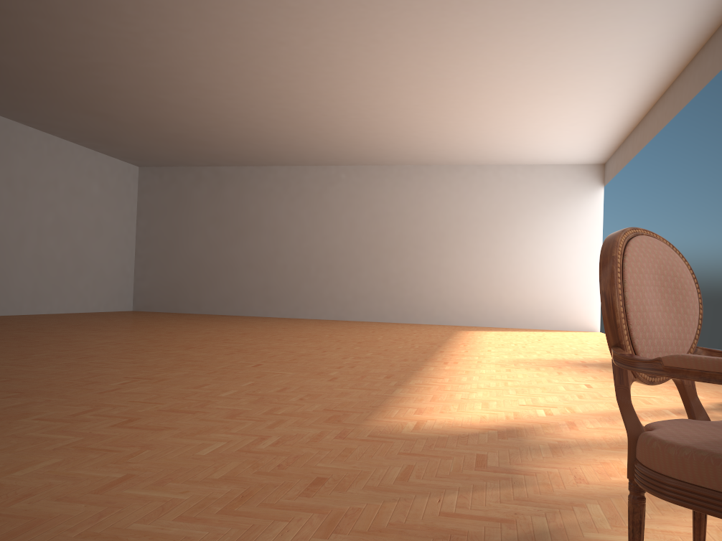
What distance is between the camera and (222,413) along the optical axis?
145 inches

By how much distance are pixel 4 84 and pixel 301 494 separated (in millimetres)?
10909

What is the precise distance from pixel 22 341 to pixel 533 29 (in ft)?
23.6

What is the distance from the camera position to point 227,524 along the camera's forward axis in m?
1.95

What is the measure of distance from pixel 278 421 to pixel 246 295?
13641mm

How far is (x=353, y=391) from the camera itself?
4.68 metres

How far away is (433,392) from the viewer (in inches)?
189

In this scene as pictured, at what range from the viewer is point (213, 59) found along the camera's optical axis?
362 inches

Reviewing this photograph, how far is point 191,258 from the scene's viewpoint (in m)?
17.3

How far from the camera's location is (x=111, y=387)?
4.45m

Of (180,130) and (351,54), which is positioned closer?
(351,54)

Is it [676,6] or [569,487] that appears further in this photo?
[676,6]

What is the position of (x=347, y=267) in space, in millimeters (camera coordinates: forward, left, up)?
(16371, 341, 63)

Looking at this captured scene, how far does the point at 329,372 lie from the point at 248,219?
11818 millimetres

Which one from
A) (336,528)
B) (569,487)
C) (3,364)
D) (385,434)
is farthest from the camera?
(3,364)

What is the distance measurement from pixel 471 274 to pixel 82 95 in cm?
943

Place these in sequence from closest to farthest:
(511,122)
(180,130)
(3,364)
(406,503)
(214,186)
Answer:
1. (406,503)
2. (3,364)
3. (511,122)
4. (180,130)
5. (214,186)

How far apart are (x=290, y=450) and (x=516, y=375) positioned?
3595 millimetres

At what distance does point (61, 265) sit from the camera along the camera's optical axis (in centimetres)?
1463

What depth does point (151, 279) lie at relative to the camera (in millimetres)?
17491

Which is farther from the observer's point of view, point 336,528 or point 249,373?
point 249,373

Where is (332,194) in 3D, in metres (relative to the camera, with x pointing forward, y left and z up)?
(16.54, 0.74, 1.98)

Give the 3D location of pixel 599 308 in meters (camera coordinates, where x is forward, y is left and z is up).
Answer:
(15.09, -5.66, -0.91)
